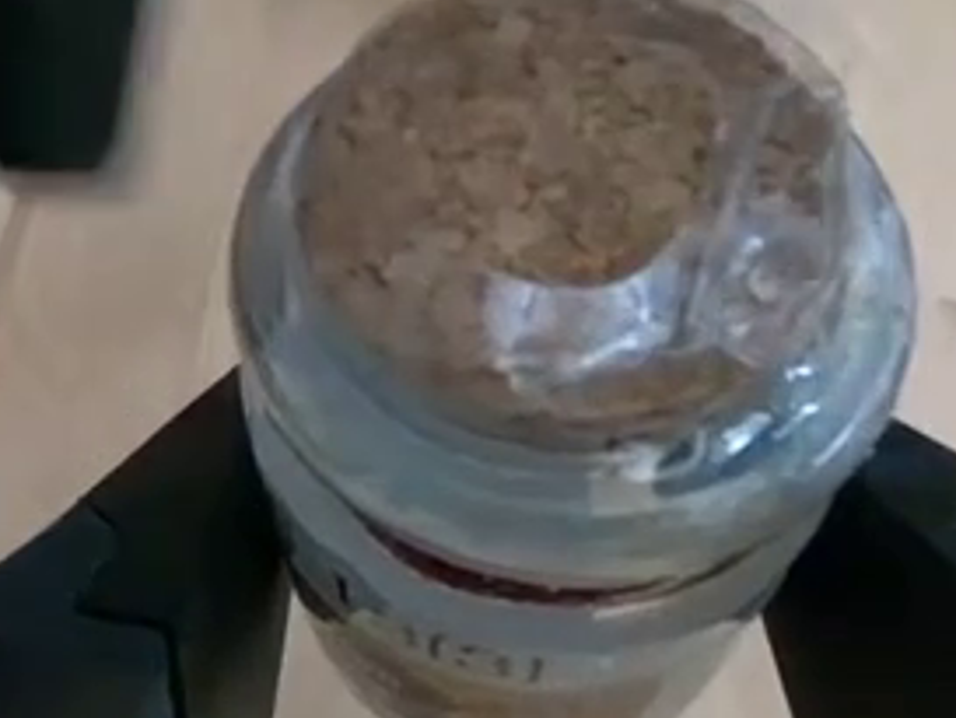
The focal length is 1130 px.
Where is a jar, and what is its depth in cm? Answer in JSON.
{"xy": [576, 260], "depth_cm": 6.0}
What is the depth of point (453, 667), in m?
0.07
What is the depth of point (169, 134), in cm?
29.8
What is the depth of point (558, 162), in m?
0.06
